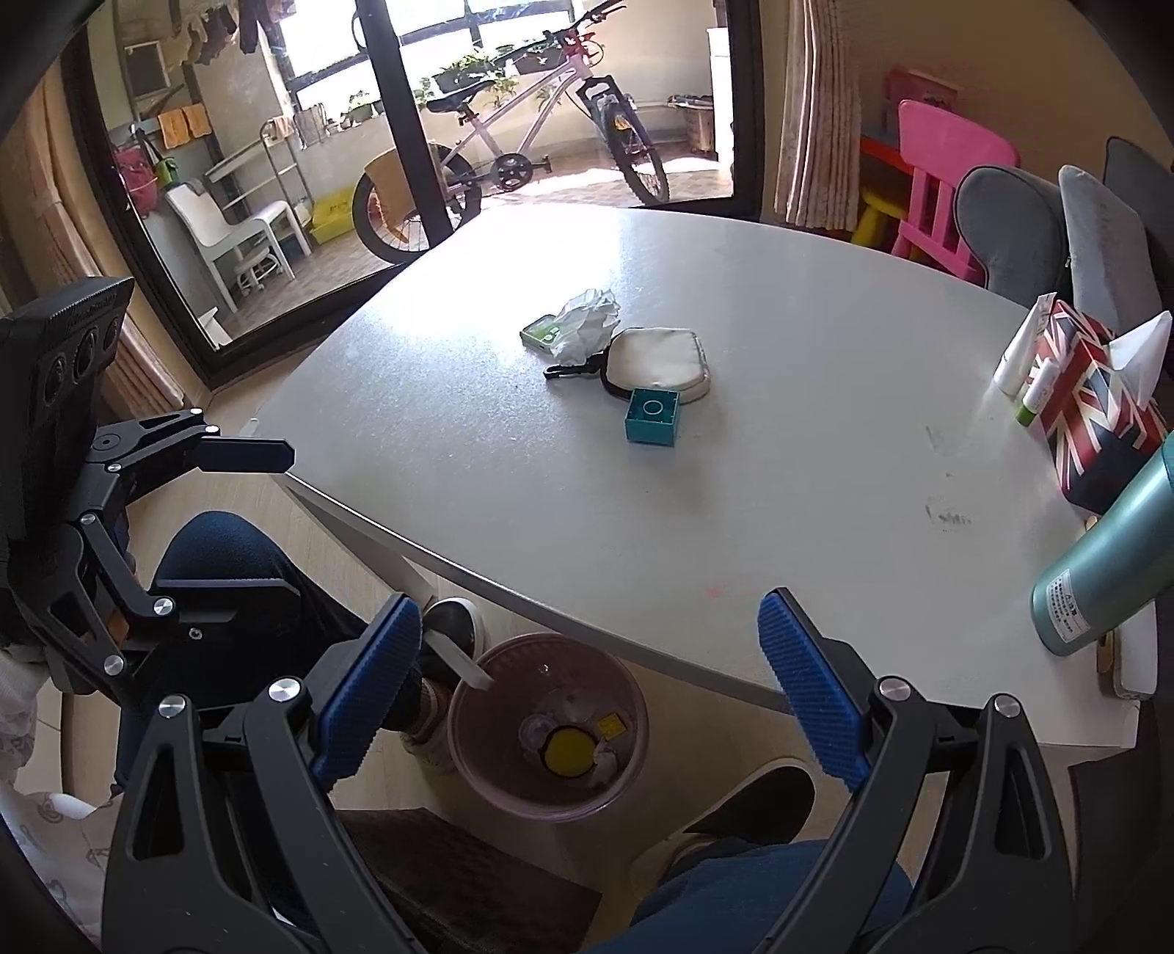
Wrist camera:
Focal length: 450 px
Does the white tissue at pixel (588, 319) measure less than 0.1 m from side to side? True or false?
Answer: True
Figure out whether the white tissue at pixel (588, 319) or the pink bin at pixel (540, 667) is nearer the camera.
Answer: Should be the white tissue.
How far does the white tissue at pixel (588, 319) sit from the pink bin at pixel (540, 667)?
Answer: Best guess: 41.6 cm.
